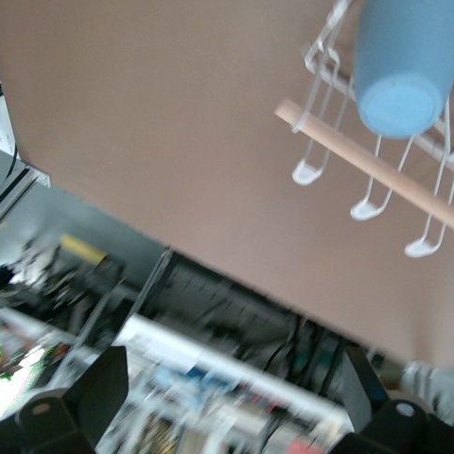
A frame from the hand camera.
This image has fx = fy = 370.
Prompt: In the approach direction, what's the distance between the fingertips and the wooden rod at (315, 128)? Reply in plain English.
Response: Along the tool axis, the wooden rod at (315, 128) sits beyond the tool tip by 0.100 m.

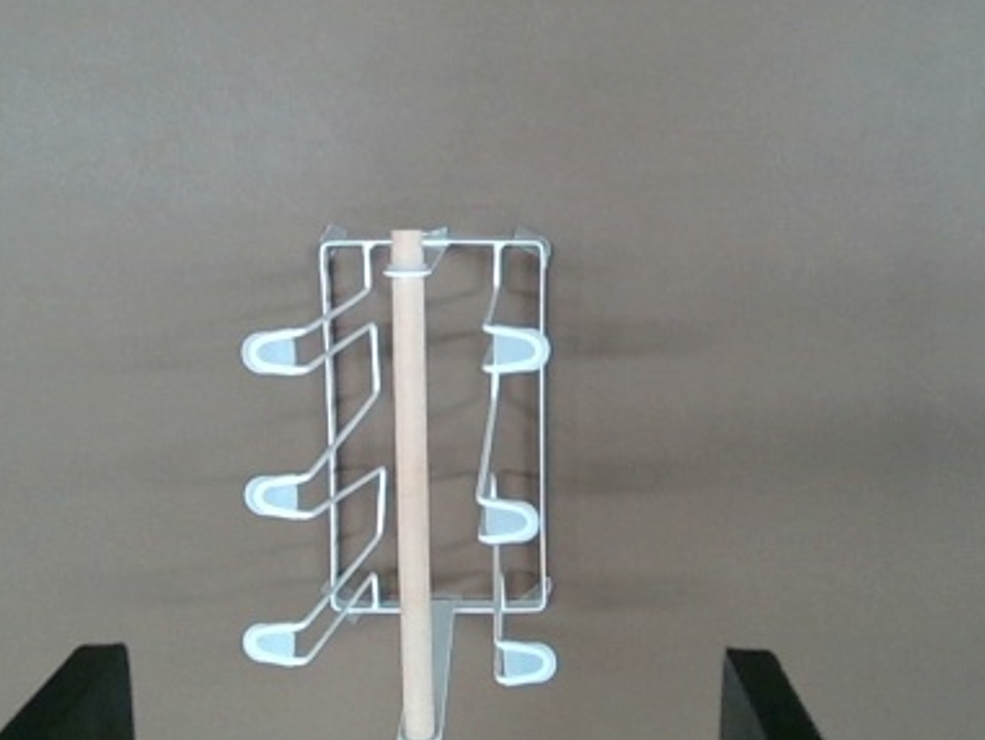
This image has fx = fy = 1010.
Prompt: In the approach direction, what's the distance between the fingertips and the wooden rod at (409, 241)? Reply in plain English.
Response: Along the tool axis, the wooden rod at (409, 241) sits beyond the tool tip by 0.260 m.

